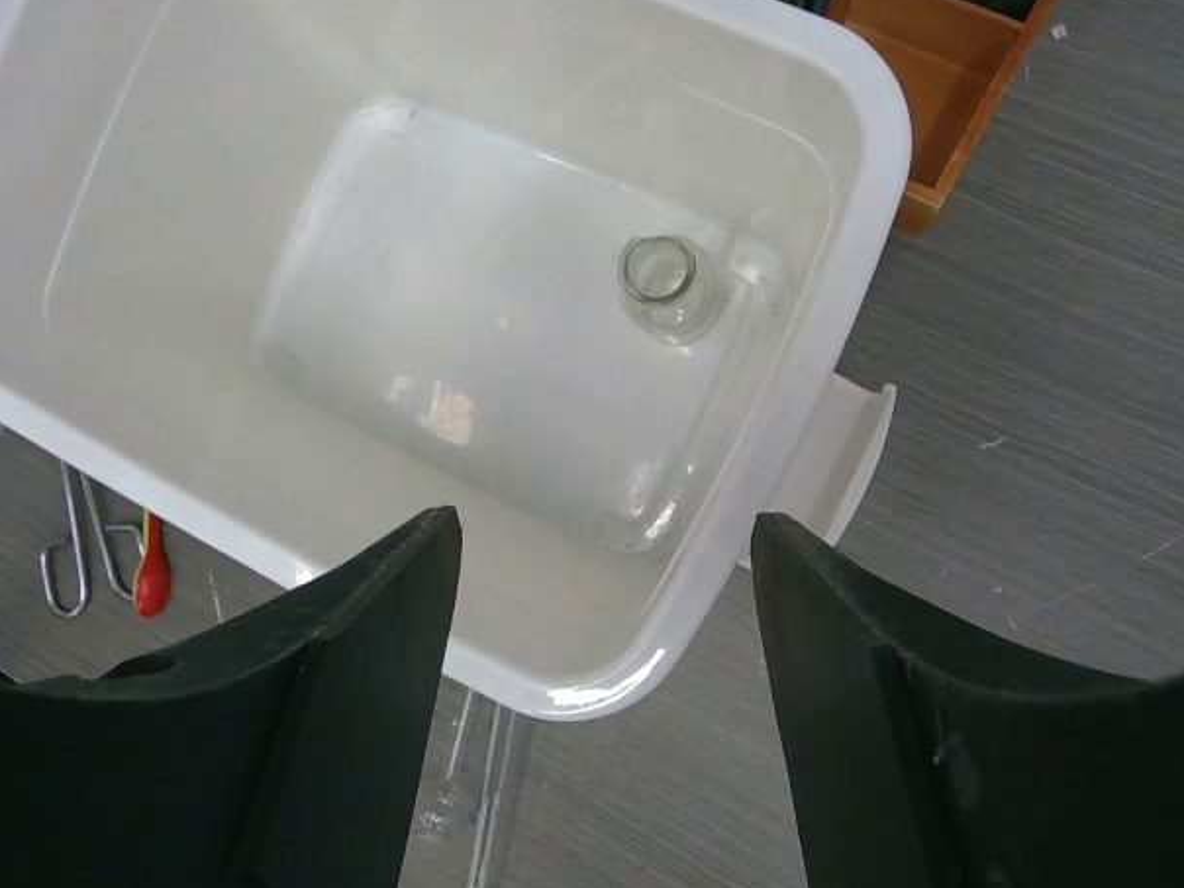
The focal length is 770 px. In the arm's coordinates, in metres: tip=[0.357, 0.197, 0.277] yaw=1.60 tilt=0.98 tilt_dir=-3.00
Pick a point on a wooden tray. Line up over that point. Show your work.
Wooden tray: at (953, 53)
Spot straight below the gripper: (693, 519)
Offset right in the image ~ 0.135 m
Offset up in the image ~ 0.231 m
Image right, in the arm's axes = (cos(yaw), sin(yaw)) = (cos(1.60), sin(1.60)) = (-0.029, 1.000)
Image up, in the arm's axes = (-sin(yaw), cos(yaw)) = (-1.000, -0.029)
Move = offset right * image right + offset up * image up = 0.135 * (-0.029, 1.000) + 0.231 * (-1.000, -0.029) = (-0.235, 0.128) m
Goal = tip + move = (0.357, 0.197) + (-0.235, 0.128) = (0.122, 0.325) m
Distance to move = sqrt((-0.235)**2 + 0.128**2) = 0.268 m
Lined up before moving (within 0.02 m)? 0.268 >= 0.02, so no
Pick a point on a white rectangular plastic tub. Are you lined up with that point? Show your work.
White rectangular plastic tub: at (322, 200)
Spot straight below the gripper: (693, 519)
Offset right in the image ~ -0.216 m
Offset up in the image ~ 0.187 m
Image right, in the arm's axes = (cos(yaw), sin(yaw)) = (cos(1.60), sin(1.60)) = (-0.029, 1.000)
Image up, in the arm's axes = (-sin(yaw), cos(yaw)) = (-1.000, -0.029)
Move = offset right * image right + offset up * image up = -0.216 * (-0.029, 1.000) + 0.187 * (-1.000, -0.029) = (-0.181, -0.221) m
Goal = tip + move = (0.357, 0.197) + (-0.181, -0.221) = (0.176, -0.024) m
Distance to move = sqrt((-0.181)**2 + (-0.221)**2) = 0.286 m
Lined up (within 0.02 m)? 0.286 >= 0.02, so no
